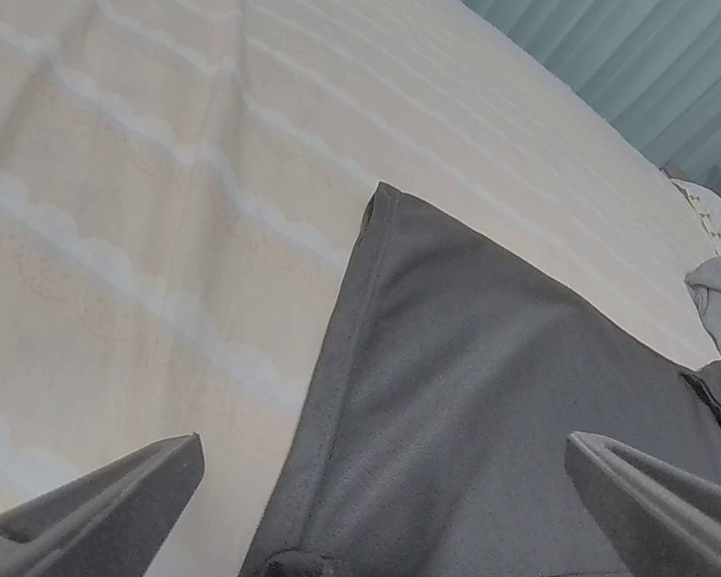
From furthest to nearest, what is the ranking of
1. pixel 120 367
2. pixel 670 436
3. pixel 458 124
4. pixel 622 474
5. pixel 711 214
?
1. pixel 711 214
2. pixel 458 124
3. pixel 670 436
4. pixel 120 367
5. pixel 622 474

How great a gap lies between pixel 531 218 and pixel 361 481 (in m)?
0.29

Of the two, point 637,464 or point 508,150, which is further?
point 508,150

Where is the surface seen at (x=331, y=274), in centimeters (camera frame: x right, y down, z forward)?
(-1.4, -0.7, 20.0)

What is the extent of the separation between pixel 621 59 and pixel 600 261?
4.603 feet

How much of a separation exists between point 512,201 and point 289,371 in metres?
0.28

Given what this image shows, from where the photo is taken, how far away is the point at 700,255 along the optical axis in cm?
74.9

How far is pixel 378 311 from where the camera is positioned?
194 mm

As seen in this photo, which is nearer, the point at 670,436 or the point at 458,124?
the point at 670,436

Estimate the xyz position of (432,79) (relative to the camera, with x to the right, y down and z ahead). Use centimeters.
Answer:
(8.3, -24.2, 42.0)

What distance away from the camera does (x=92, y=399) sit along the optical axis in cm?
11.9

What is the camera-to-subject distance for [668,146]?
1.38m

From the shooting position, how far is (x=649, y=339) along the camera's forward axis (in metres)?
0.35

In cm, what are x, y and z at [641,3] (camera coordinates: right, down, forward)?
(103.6, -103.1, 102.9)

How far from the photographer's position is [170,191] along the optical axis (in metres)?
0.18

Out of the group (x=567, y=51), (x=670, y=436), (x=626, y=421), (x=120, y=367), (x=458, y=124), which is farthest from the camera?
(x=567, y=51)

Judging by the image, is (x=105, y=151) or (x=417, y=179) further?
(x=417, y=179)

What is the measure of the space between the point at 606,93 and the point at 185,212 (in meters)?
1.73

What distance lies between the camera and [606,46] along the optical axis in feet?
3.89

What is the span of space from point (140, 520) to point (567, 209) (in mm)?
464

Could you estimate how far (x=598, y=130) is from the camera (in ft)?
2.87

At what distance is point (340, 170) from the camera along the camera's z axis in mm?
249

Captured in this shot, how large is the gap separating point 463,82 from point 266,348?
46.8 centimetres
